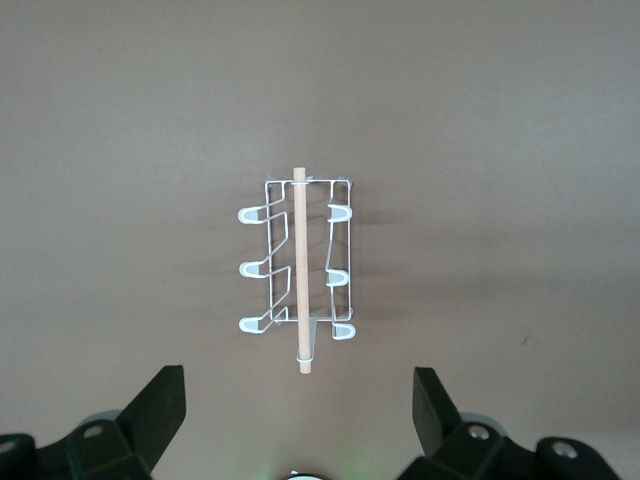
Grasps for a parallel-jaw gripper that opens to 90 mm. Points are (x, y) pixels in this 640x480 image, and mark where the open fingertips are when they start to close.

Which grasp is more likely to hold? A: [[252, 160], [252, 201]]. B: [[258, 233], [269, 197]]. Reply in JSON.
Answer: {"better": "B", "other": "finger_hits_object"}

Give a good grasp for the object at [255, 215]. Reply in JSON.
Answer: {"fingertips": [[254, 197], [255, 228]]}

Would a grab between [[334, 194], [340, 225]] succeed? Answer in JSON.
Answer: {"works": true}

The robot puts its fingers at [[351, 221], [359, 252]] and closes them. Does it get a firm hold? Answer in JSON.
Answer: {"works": false, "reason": "misses"}

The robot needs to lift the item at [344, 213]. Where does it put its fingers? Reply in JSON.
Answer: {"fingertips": [[338, 193], [341, 227]]}

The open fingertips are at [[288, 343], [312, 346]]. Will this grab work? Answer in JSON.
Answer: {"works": false, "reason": "off_balance"}

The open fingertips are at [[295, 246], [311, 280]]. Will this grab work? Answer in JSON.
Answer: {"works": false, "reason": "too_narrow"}

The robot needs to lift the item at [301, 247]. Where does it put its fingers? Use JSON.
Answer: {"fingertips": [[290, 269], [316, 269]]}

